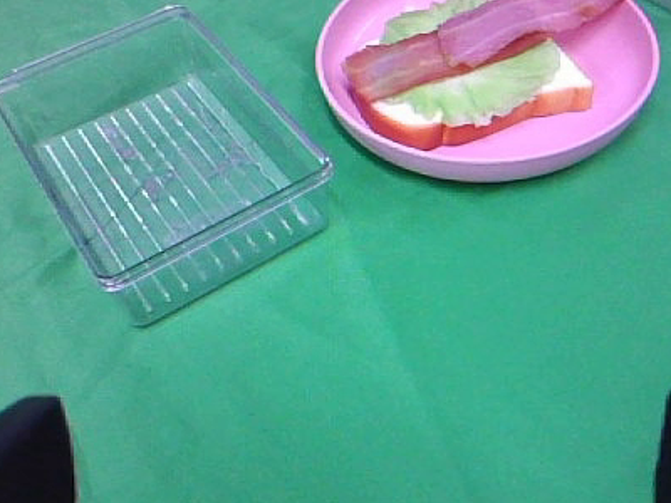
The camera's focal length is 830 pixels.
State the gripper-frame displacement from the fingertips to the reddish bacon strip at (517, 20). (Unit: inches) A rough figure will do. 4 inches right, 0 inches up, 17 inches forward
